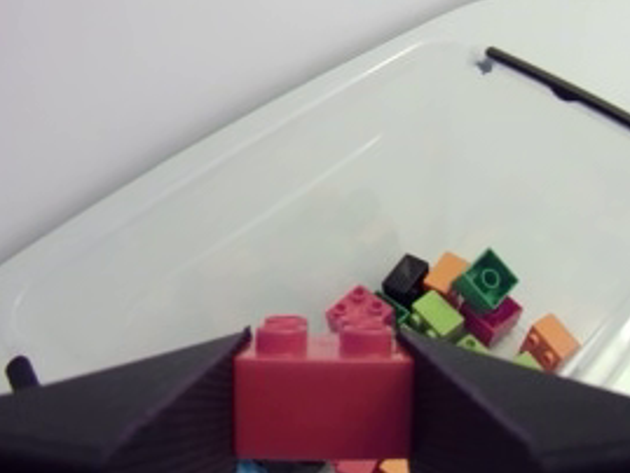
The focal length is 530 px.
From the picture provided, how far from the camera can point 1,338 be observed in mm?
406

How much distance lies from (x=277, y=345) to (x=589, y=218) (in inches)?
9.31

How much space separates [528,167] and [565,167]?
2.6 centimetres

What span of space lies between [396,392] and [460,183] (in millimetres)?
268

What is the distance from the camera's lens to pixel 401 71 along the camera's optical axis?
0.283 metres

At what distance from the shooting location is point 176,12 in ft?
1.503

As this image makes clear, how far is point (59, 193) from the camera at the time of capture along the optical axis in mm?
484

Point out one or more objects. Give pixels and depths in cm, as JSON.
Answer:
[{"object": "red brick", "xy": [324, 392], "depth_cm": 9.4}]

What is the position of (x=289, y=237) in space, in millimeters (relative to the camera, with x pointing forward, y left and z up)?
(289, 14, -1)

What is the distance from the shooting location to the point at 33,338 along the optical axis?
19.5cm

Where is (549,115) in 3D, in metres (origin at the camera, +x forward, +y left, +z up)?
(0.252, -0.122, 0.061)

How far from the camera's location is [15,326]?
18.9 cm

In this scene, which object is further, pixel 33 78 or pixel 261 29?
pixel 261 29

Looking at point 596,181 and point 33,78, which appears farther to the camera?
point 33,78

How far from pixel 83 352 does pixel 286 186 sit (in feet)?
0.431

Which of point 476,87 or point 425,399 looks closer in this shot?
point 425,399

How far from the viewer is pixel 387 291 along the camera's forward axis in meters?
0.359

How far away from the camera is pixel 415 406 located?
0.090 m
